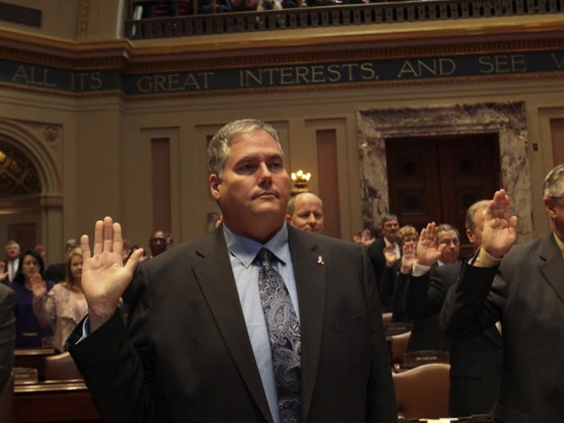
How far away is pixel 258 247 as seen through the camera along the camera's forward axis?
192 cm

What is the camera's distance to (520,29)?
37.1ft

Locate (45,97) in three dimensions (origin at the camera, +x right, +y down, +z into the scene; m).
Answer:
(-3.46, -1.66, 11.16)

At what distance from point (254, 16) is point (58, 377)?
8.11 meters

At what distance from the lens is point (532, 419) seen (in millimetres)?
2531

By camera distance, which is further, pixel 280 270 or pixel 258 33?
pixel 258 33

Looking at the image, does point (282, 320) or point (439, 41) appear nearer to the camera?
point (282, 320)

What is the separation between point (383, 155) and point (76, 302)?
6455 mm

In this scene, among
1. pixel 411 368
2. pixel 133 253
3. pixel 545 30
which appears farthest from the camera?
pixel 545 30

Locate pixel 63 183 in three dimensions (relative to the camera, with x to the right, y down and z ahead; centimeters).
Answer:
(-317, -41, 1113)

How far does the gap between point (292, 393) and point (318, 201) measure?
2068 mm

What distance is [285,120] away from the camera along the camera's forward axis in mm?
11654

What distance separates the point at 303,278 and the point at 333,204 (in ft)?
31.9

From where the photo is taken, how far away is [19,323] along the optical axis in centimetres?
737

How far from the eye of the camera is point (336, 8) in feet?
38.7

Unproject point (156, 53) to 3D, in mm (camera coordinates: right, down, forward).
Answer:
(-1896, -2384, 11586)

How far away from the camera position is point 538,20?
11399 millimetres

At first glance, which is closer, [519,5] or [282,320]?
[282,320]

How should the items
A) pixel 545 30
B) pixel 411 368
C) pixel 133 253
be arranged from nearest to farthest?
pixel 133 253 → pixel 411 368 → pixel 545 30

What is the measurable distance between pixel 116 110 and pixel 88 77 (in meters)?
0.69

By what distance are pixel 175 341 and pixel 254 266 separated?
10.8 inches

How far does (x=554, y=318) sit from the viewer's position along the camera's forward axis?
2.60 metres

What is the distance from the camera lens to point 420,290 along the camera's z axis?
3135mm
